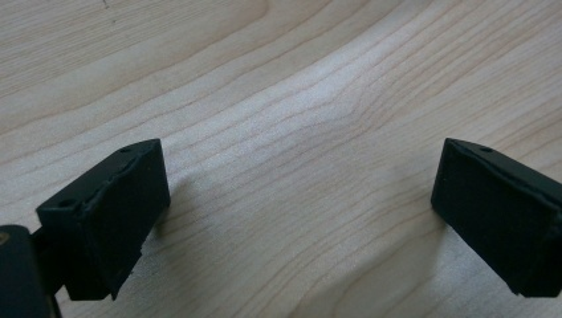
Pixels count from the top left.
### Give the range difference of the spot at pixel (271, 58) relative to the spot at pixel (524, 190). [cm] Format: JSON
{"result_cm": 6.0}

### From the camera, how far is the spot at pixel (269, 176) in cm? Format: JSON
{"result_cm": 10.0}

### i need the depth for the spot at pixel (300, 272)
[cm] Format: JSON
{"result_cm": 8.8}

